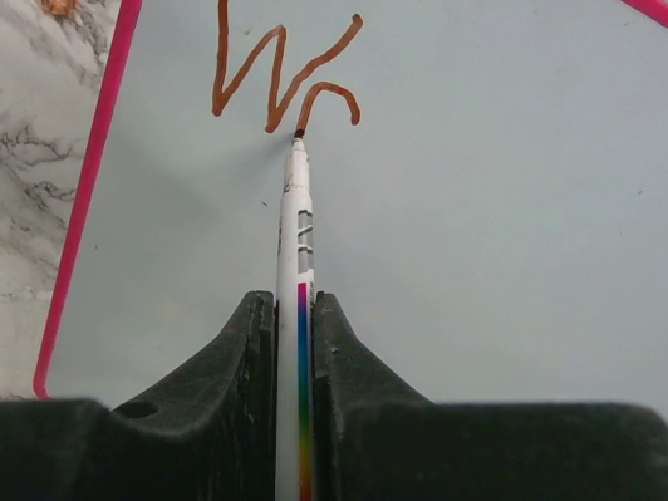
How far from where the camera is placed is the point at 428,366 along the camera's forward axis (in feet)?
0.94

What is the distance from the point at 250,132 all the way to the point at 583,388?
0.779 feet

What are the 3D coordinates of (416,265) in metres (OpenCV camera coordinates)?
(0.036, 0.006, 0.239)

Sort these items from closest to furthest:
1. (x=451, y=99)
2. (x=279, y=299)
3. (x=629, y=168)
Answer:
(x=279, y=299) → (x=451, y=99) → (x=629, y=168)

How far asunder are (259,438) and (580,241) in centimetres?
18.7

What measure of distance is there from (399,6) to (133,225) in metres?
0.13

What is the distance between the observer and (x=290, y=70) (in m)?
0.18

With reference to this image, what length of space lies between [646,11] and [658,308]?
0.15 metres

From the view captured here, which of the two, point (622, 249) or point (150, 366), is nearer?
point (622, 249)

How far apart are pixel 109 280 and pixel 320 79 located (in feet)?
0.42

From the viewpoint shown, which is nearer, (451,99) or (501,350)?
(451,99)

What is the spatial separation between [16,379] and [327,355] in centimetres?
28.0

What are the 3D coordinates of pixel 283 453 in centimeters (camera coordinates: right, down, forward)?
(-1.0, 4.1, 11.0)

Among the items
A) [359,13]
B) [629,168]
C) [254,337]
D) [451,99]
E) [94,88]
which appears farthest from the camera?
[94,88]

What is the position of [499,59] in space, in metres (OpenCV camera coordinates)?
(0.055, -0.063, 0.180)

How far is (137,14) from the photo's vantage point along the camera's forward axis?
0.16m

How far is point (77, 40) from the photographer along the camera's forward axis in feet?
1.15

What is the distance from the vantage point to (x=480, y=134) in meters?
0.20

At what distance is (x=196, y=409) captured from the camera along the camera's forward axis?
0.07 m

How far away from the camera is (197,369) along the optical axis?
0.294 feet

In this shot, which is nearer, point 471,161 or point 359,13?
point 359,13

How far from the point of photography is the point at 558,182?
21.4cm

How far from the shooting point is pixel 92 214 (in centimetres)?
21.0
